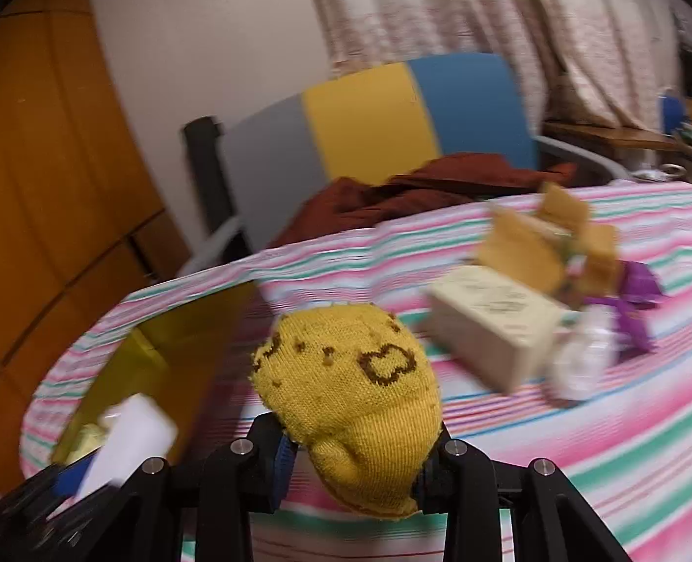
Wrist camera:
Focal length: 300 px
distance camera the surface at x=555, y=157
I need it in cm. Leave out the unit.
76.6
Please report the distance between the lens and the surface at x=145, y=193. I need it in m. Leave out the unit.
1.168
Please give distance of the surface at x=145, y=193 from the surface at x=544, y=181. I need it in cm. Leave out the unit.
152.1
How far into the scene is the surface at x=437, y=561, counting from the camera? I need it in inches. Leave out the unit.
3.8
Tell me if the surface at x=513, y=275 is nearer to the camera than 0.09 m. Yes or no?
no
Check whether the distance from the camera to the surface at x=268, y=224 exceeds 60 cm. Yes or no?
yes
